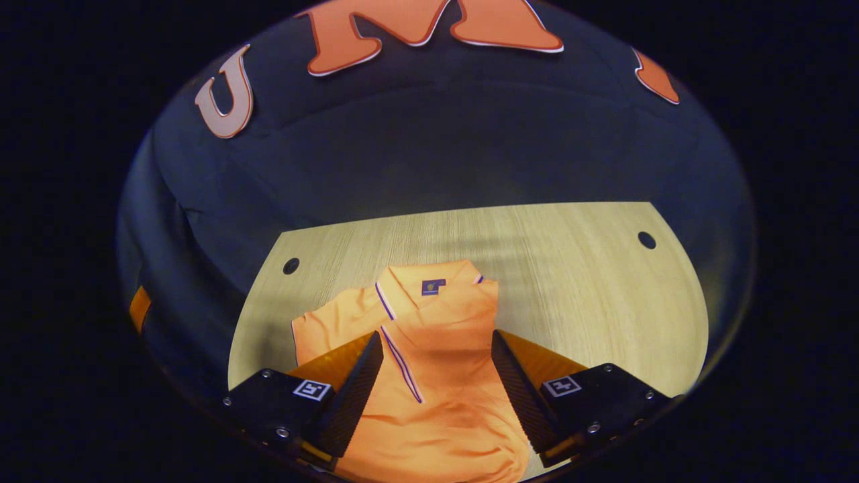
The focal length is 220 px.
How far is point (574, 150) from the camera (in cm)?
30.3
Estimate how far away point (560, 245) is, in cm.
37.4
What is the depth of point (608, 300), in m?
0.269
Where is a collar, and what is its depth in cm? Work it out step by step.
Location: (398, 284)
Endpoints: (379, 298), (467, 259)
Size in the image = √((467 - 379)² + (298 - 259)²) = 96 px
Actual size ≈ 17.4 cm
Distance from the camera = focal length × actual size / size in the image = 220 × 17.4 / 96 = 39.9 cm
